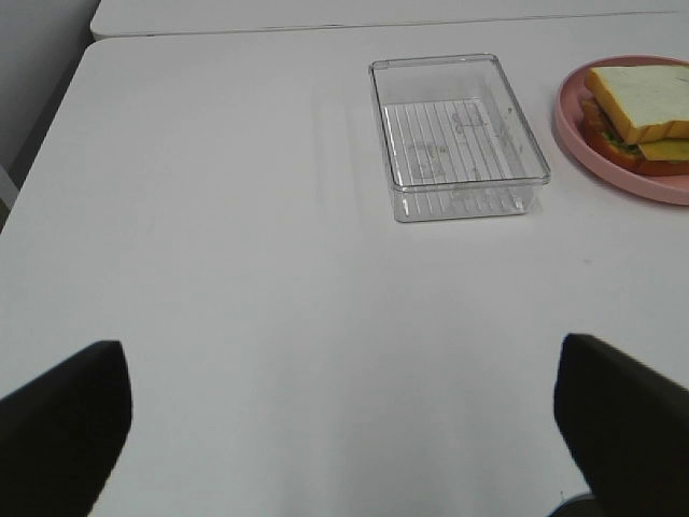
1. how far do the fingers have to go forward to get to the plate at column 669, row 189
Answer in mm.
337 mm
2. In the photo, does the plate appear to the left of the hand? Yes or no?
no
